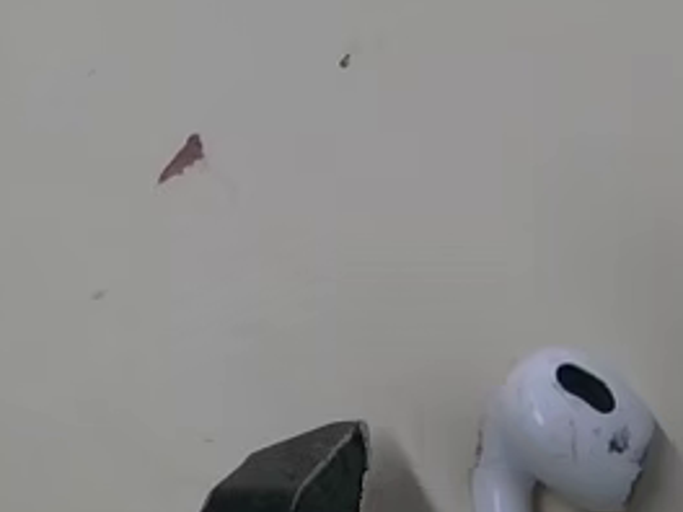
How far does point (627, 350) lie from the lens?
105 millimetres

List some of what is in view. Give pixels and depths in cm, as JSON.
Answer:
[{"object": "earbud", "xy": [554, 458], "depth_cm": 9.5}]

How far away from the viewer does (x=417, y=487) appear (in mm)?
105

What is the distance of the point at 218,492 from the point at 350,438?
0.072 feet

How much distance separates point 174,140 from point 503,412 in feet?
0.182

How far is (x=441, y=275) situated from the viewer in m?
0.113

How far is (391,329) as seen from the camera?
11.2 centimetres

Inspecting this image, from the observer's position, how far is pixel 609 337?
0.106m

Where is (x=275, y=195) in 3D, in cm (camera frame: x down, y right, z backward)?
(-0.7, -0.7, -12.3)

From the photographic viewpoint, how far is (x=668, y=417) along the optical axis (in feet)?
0.333

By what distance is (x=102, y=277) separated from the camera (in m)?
0.124

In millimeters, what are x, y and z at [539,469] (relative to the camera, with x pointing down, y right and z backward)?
(21, 19, -96)

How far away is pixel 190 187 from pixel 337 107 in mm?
20

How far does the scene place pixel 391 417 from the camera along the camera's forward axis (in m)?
0.108
